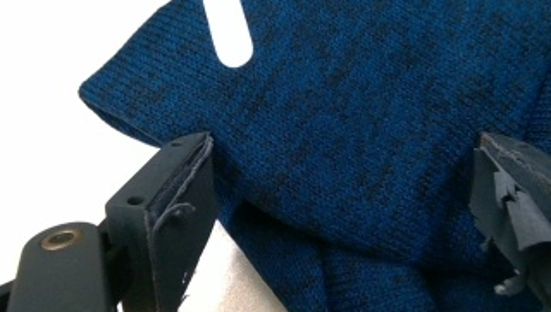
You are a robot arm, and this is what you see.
At what distance from the camera does the weave seen at (393, 87) appear (m)? A rough figure will do. -> 0.12 m
Which would the camera see as farther away: point (30, 162) or point (462, 137)? -> Point (30, 162)
Looking at this photo, what's the depth of point (501, 169) (m)? A rough figure will do. -> 0.08 m
If I'm looking through this camera, how far away is point (360, 80) (m)? A rough figure will do. -> 0.12 m
Measure how far point (171, 40) and the weave seen at (393, 87) are from each other. Report lengths in m. A rough figure will do. -> 0.07 m
